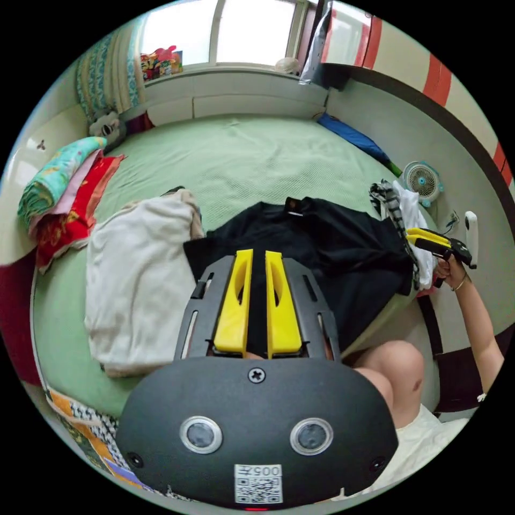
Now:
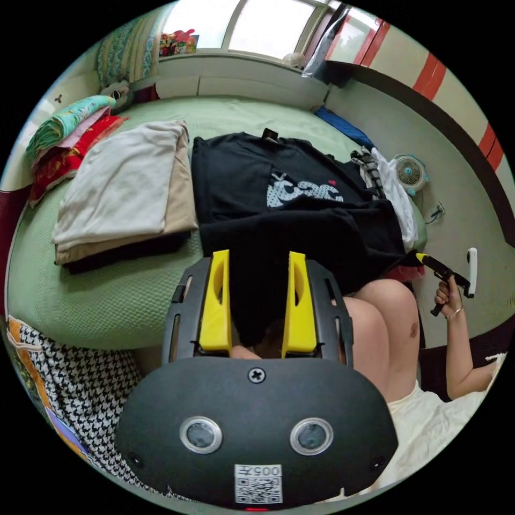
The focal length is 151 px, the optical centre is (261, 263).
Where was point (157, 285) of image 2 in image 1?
hidden
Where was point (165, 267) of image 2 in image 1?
hidden
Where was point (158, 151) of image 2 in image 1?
[173, 252]
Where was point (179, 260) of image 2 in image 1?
hidden
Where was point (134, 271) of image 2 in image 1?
hidden
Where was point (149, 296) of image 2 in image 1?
hidden
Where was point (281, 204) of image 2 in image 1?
hidden
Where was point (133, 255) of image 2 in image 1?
hidden
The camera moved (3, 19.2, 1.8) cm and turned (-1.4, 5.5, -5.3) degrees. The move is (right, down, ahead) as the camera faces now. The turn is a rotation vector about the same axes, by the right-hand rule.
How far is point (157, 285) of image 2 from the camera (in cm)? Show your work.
Match in image 1: hidden, so can't triangulate
Estimated depth ~ 21.4 cm
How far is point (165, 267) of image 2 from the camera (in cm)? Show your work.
Match in image 1: hidden, so can't triangulate
Estimated depth ~ 22.6 cm
